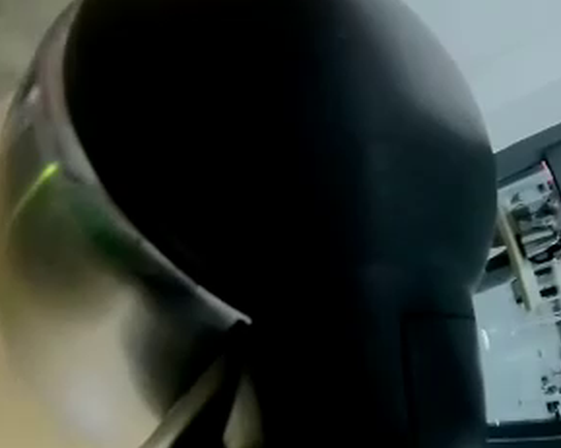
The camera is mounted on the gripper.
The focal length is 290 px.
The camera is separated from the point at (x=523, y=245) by 135.6cm.
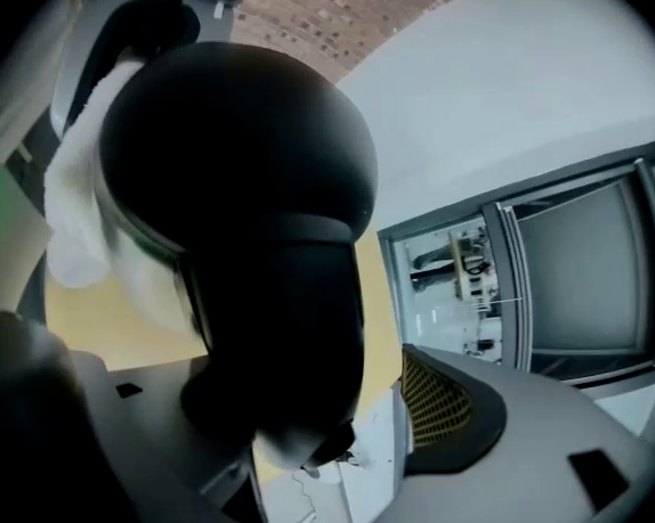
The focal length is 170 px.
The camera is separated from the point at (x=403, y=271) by 118.0cm.
